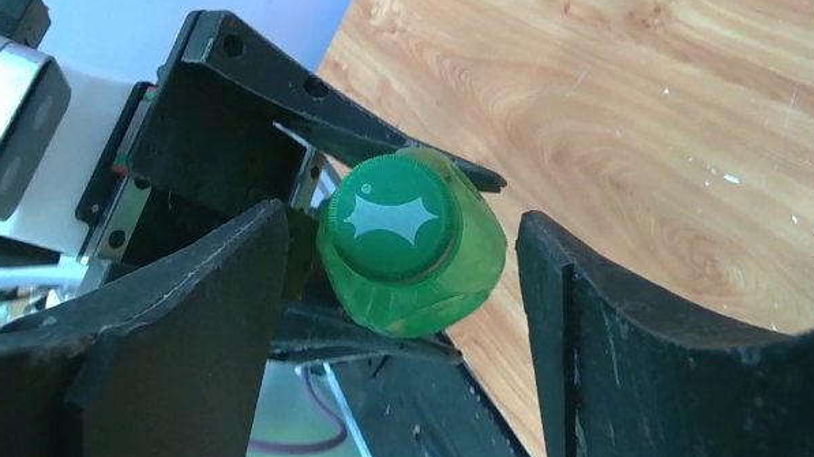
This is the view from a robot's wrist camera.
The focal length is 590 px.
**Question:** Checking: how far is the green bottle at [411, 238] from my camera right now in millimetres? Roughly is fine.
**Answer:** 135

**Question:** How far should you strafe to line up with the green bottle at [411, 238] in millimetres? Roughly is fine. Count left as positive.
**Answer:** -3

